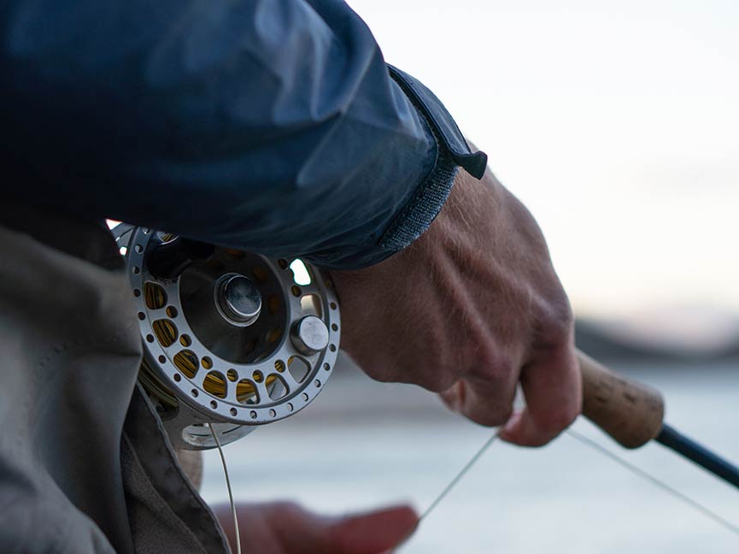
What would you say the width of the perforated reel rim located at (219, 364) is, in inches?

3.3 in

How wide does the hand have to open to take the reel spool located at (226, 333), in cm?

10.5 cm

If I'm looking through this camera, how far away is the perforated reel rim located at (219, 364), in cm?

67.0 cm

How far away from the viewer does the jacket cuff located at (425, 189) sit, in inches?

25.5 in

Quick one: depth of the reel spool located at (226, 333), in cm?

67.8 cm

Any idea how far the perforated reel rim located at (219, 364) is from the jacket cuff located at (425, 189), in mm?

107 mm

